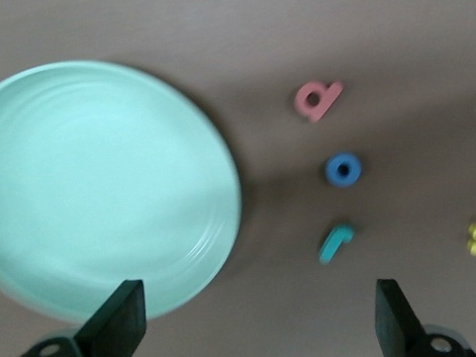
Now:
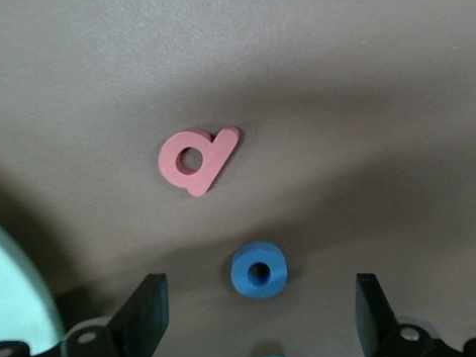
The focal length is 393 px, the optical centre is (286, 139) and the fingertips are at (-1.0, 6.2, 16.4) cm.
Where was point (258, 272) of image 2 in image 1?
[342, 171]
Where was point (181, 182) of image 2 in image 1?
[306, 113]
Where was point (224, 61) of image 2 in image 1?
[338, 43]
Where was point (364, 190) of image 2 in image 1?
[409, 125]
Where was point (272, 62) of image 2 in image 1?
[364, 45]
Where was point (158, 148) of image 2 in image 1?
[294, 91]
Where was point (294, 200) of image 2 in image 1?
[368, 128]
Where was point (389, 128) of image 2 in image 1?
[428, 89]
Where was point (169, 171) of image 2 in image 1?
[300, 105]
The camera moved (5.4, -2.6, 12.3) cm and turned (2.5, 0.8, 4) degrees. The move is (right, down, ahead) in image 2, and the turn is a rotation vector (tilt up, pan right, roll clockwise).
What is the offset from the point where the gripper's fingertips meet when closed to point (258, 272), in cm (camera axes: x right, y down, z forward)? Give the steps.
In image 1: (342, 171)
Lens distortion: small
With the camera's turn undone = (342, 171) rotated by (-2.5, -0.8, -4) degrees = (339, 184)
Parallax in y = 184 − 272 = -88 px
Pixels from centre = 184 − 139 = 45 px
Depth = (focal length × move down − pixels from centre × move ahead) ÷ parallax = (393 × (-2.6) − 45 × 12.3) ÷ (-88) = (-1021.8 − 553.5) ÷ (-88) = -1575.3 ÷ (-88) = 17.9 cm
Right of the camera = (x − centre x) × depth ÷ focal length = (258 − 286) × 17.9 ÷ 393 = -1.3 cm
Down from the camera = (y − centre y) × depth ÷ focal length = (272 − 139) × 17.9 ÷ 393 = 6.1 cm
From the fingertips = (right, down, depth) − fingertips = (-1.3, 6.1, 17.9) − (-1.0, 6.2, 16.4) = (-0.3, -0.1, 1.5) cm
Between the fingers? maybe
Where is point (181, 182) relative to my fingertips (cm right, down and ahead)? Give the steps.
In image 1: (306, 113)
Lens distortion: small
With the camera's turn undone = (306, 113) rotated by (-2.5, -0.8, -4) degrees = (299, 129)
Parallax in x = 299 − 181 = 118 px
Pixels from centre = 299 − 286 = 13 px
Depth = (focal length × move right − pixels from centre × move ahead) ÷ parallax = (393 × 5.4 − 13 × 12.3) ÷ 118 = (2122.2 − 159.9) ÷ 118 = 1962.3 ÷ 118 = 16.6 cm
Right of the camera = (x − centre x) × depth ÷ focal length = (181 − 286) × 16.6 ÷ 393 = -4.4 cm
Down from the camera = (y − centre y) × depth ÷ focal length = (182 − 139) × 16.6 ÷ 393 = 1.8 cm
From the fingertips = (right, down, depth) − fingertips = (-4.4, 1.8, 16.6) − (-1.0, 6.2, 16.4) = (-3.4, -4.4, 0.2) cm
Between the fingers? no
